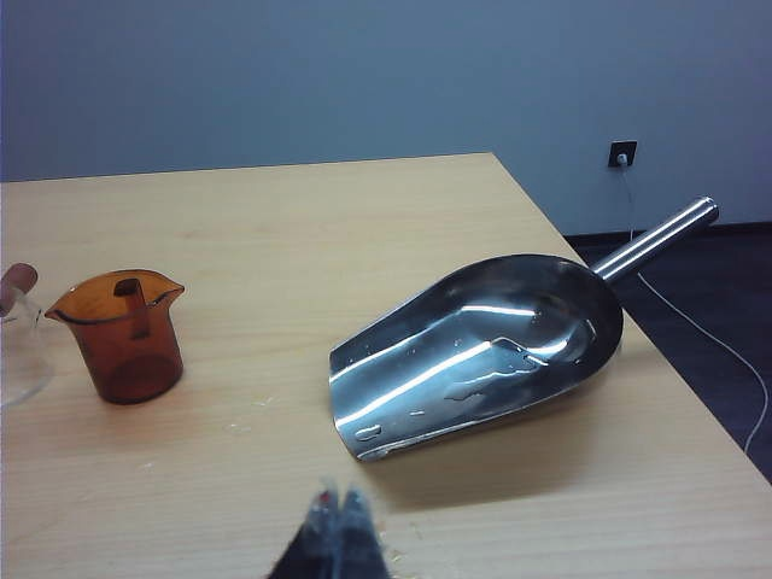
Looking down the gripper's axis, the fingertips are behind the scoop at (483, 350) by 0.197 meters.
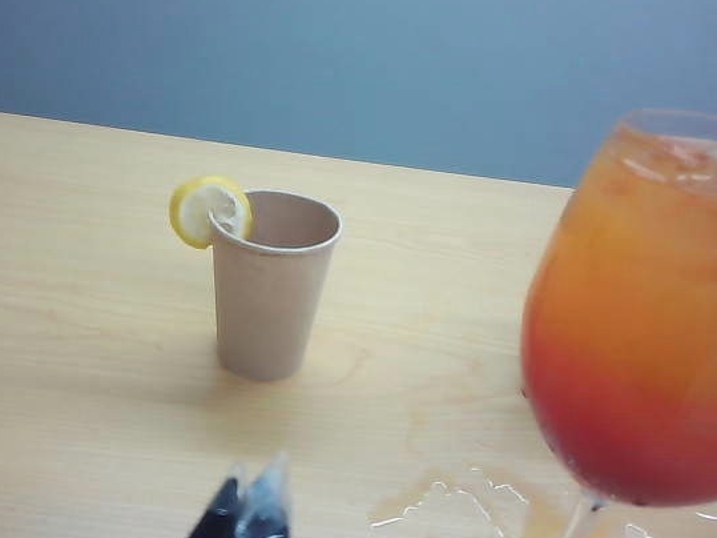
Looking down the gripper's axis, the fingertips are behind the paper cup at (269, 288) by 0.203 meters.
